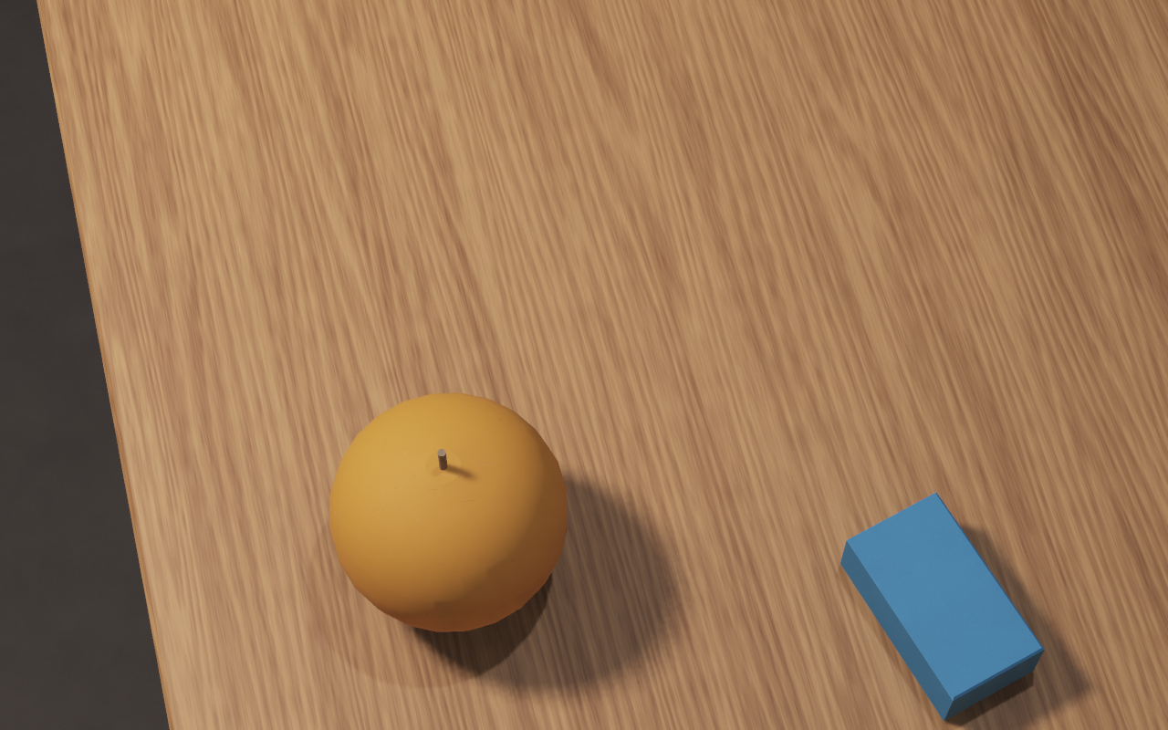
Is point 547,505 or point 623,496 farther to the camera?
point 623,496

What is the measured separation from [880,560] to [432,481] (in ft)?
0.485

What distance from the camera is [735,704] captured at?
0.738 meters

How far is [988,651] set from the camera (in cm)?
72.4

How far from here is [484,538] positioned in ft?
2.284

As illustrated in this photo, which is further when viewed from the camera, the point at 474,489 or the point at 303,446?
the point at 303,446

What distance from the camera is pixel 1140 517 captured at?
2.517ft

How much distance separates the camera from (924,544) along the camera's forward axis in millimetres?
740

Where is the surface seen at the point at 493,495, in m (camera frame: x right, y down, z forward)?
(-0.027, 0.039, 0.698)

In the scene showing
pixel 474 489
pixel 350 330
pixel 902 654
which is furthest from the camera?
pixel 350 330

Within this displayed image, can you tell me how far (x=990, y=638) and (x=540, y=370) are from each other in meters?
0.177

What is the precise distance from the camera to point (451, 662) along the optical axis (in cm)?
74.4

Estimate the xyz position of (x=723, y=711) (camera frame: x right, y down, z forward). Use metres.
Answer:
(0.044, 0.110, 0.737)

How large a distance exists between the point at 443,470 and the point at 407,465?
11mm

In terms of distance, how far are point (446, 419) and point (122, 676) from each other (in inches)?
30.88

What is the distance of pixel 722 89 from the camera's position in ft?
2.765

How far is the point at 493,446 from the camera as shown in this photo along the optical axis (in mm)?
705

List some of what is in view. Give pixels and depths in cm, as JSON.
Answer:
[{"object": "block", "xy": [941, 606], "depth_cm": 73.0}]
